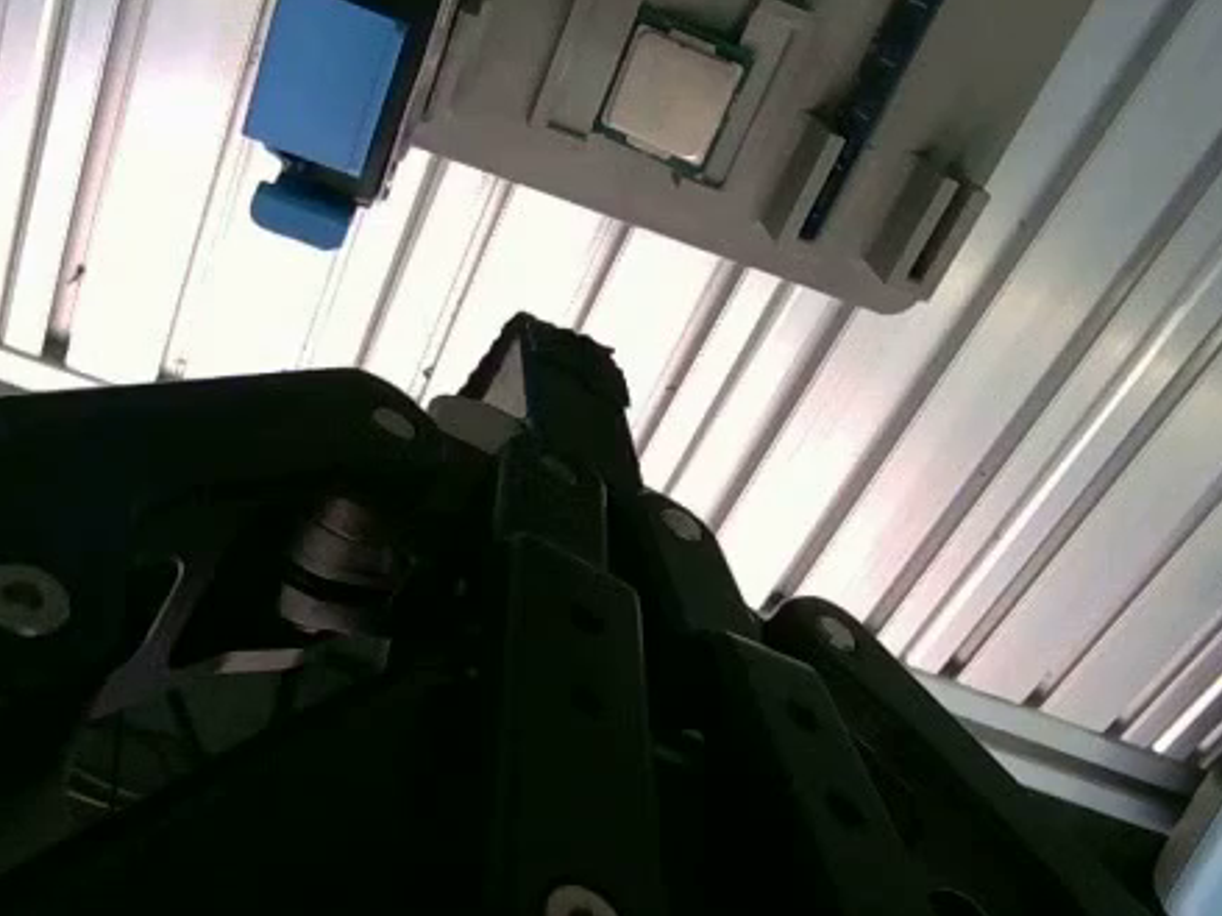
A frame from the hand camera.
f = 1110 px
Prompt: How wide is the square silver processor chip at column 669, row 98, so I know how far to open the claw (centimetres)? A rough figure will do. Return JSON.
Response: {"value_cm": 3}

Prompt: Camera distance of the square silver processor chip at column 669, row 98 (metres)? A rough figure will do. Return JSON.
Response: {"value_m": 0.31}

